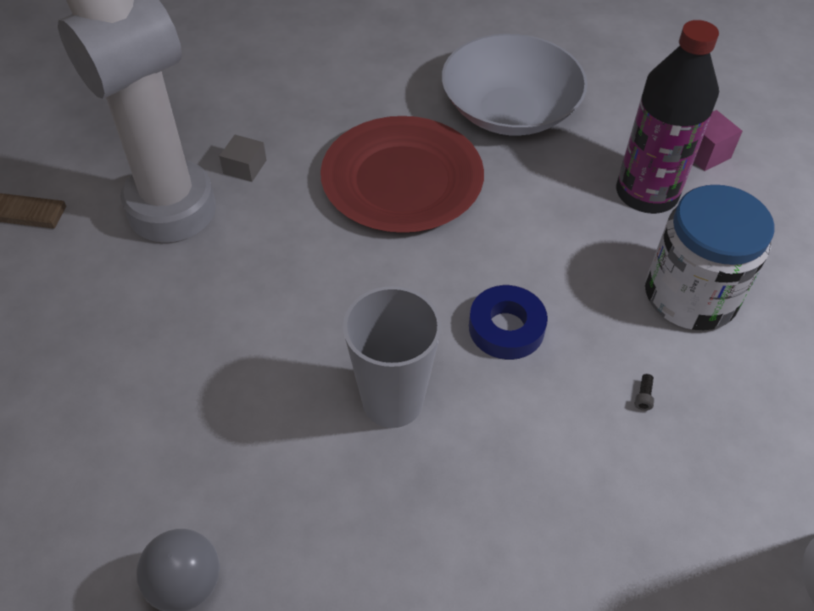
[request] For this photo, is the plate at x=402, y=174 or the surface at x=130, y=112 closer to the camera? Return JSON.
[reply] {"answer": "surface at x=130, y=112"}
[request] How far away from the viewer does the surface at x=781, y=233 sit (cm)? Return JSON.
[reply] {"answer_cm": 83.6}
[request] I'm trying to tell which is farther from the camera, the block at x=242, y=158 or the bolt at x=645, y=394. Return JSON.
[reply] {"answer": "block"}
